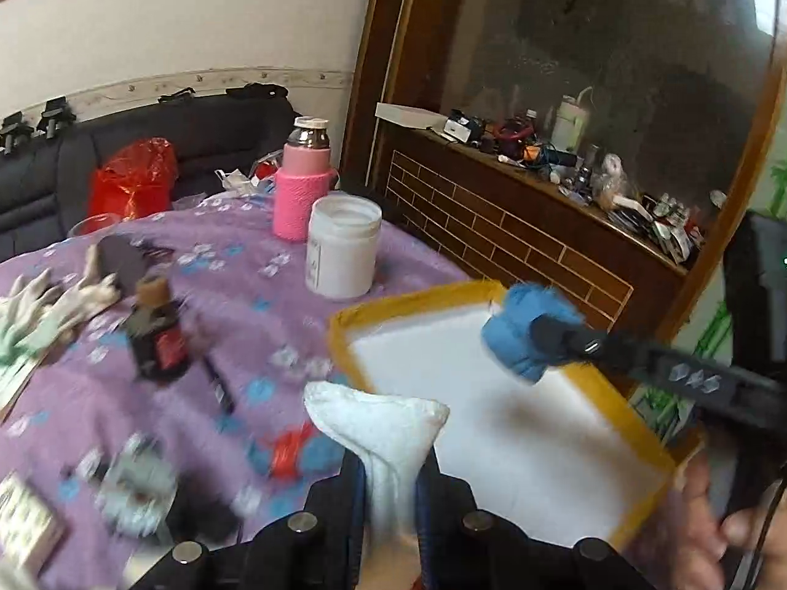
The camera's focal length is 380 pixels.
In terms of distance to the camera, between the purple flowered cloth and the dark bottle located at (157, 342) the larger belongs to the purple flowered cloth.
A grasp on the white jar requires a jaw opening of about 8 centimetres.
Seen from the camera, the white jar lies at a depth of 41 centimetres.
